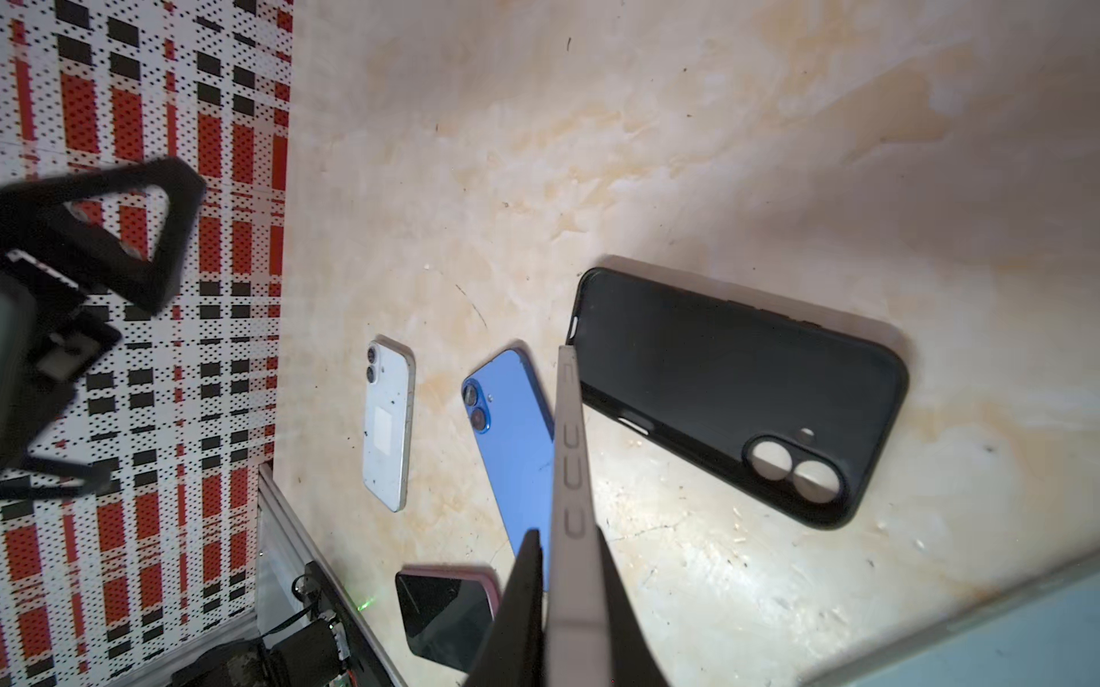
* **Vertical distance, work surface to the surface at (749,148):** 0.0 cm
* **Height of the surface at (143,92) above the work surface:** 11.6 cm
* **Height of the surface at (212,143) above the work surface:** 5.8 cm
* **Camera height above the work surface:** 19.4 cm
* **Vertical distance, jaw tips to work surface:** 12.3 cm
